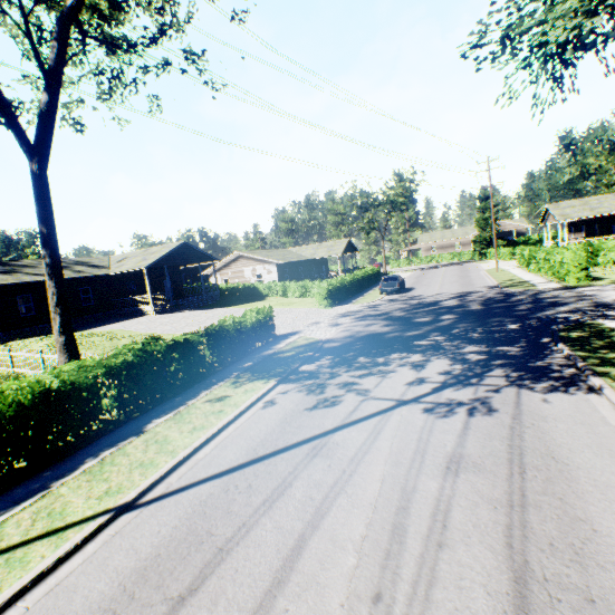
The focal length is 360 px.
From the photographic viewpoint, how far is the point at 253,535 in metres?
5.49

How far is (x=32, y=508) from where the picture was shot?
6.68m

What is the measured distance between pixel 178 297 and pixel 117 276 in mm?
8284

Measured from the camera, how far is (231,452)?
26.6ft

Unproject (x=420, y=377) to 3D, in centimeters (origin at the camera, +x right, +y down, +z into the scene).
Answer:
(345, 217, 1123)

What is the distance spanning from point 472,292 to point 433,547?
24.9m

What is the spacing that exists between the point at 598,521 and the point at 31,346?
25700mm

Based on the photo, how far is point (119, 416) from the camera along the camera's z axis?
1035 centimetres

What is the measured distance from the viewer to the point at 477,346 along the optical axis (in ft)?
44.9

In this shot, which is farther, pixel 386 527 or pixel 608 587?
pixel 386 527

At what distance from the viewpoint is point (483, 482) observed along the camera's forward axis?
6.08m

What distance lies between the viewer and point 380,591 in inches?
172

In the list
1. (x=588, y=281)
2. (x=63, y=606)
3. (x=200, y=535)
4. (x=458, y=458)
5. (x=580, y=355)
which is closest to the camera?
(x=63, y=606)

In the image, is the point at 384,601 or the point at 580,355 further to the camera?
the point at 580,355

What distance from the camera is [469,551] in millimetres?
4782

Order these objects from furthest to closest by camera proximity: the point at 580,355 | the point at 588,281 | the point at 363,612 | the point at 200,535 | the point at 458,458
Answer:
the point at 588,281, the point at 580,355, the point at 458,458, the point at 200,535, the point at 363,612

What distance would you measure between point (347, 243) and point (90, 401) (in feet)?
164

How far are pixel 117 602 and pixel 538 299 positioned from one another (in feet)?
74.6

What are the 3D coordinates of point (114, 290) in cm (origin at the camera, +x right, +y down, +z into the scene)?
(-1855, -160, 3327)

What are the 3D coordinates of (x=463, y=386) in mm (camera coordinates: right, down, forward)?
(4289, 2190, 10124)

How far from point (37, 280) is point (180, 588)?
28.7 meters

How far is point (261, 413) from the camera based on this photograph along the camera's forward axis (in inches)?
398
